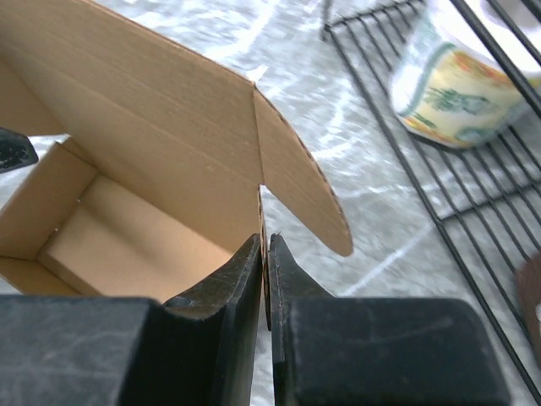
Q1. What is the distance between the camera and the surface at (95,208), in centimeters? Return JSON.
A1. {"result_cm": 27.8}

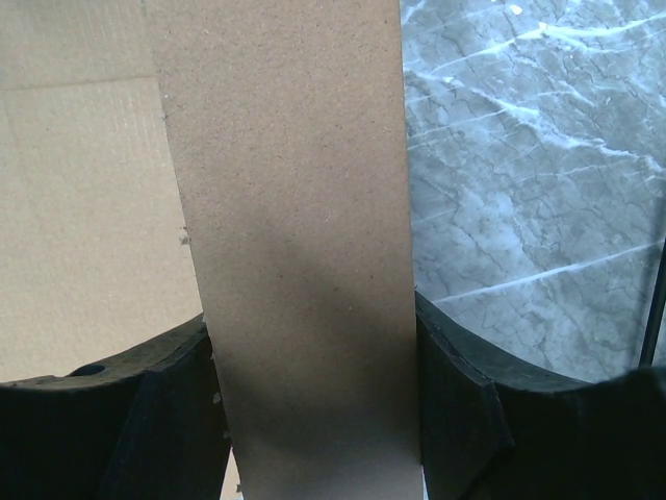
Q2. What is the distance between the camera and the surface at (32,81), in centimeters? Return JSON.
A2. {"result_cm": 17.1}

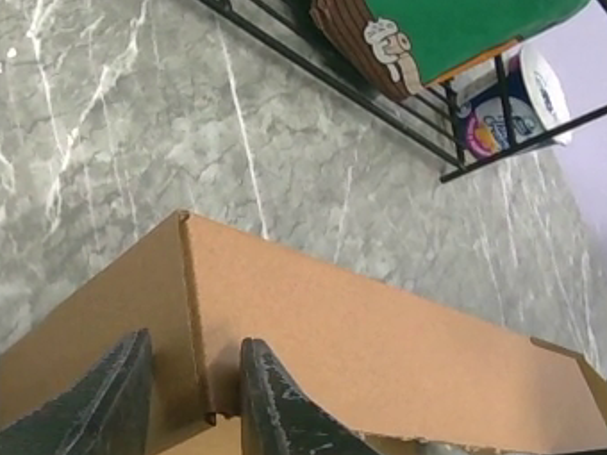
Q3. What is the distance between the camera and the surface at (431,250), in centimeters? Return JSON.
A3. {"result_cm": 43.9}

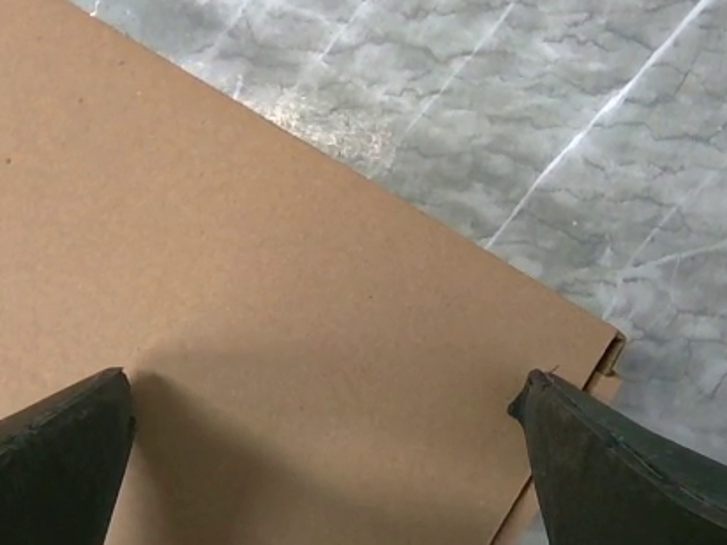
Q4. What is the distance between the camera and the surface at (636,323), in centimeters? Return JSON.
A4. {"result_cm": 20.0}

